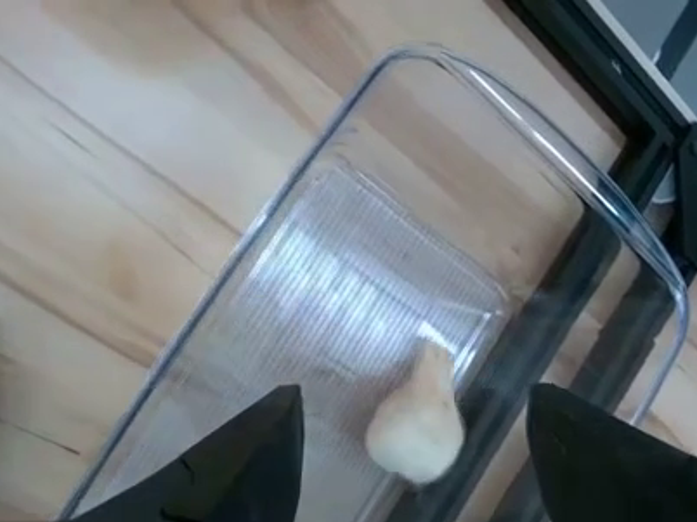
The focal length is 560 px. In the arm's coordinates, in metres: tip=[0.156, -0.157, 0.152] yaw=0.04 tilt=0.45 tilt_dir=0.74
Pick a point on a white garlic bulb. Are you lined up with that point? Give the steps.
White garlic bulb: pixel (420, 422)
Where the gripper would land: (268, 333)
Error right in the image ≈ 0.063 m
Error up in the image ≈ -0.040 m
Image right, in the arm's axes = (cos(yaw), sin(yaw)) = (cos(0.04), sin(0.04)) = (0.999, 0.040)
Image up, in the arm's axes = (-sin(yaw), cos(yaw)) = (-0.040, 0.999)
Move = error right × image right + error up × image up = 0.063 × (0.999, 0.040) + (-0.040) × (-0.040, 0.999) = (0.065, -0.037) m
New position = tip + move = (0.156, -0.157) + (0.065, -0.037) = (0.221, -0.194) m
Distance to move = √(0.065² + (-0.037)²) = 0.075 m
Lined up (within 0.02 m)? 0.075 ≥ 0.02, so no
